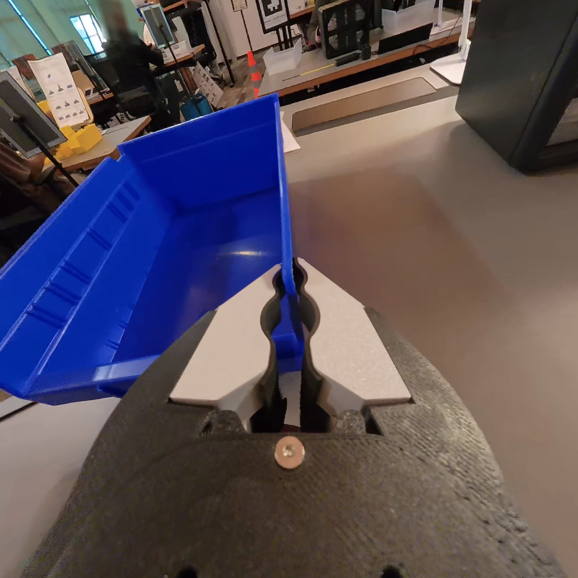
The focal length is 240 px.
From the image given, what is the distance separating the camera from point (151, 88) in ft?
9.812

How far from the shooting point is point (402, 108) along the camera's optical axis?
406mm

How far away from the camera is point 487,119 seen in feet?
0.881

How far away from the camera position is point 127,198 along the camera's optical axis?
282 mm

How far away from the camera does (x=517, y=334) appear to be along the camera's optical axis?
162 millimetres

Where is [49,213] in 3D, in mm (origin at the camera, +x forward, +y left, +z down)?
(1561, 1544, -487)

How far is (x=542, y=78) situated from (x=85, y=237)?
41.3 cm

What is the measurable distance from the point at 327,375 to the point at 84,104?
2.914 m

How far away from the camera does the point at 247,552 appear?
1.52 inches

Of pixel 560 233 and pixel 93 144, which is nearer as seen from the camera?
pixel 560 233

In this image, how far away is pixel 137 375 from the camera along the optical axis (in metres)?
0.135

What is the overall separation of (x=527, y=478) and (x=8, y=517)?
329 millimetres

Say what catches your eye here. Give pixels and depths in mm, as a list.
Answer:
- grey bench [406,250]: 227 mm
- dark cabinet [516,78]: 222 mm

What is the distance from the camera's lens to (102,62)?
268.1cm

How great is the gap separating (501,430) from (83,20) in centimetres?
757.9

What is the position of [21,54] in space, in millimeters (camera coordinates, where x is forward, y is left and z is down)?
(4493, 4950, -4348)

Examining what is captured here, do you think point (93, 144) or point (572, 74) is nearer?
point (572, 74)
